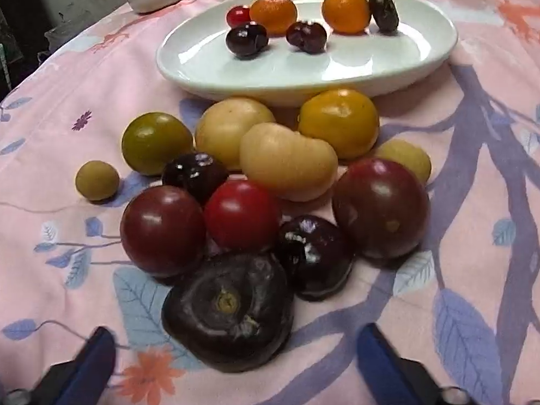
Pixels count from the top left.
What's the straight distance from the dark fruit at pixel column 228, row 311 over to the white plate at pixel column 370, row 62, in meters? Answer: 0.22 m.
Jaw opening for the dark fruit at pixel column 228, row 311, in meters? Answer: 0.05 m.
Which one is more in the foreground, the red cherry tomato at pixel column 243, row 218 or the white plate at pixel column 370, row 62? Answer: The red cherry tomato.
Tell me the distance from the viewpoint to the dark fruit at pixel column 228, row 311. Use meters. Answer: 0.11 m.
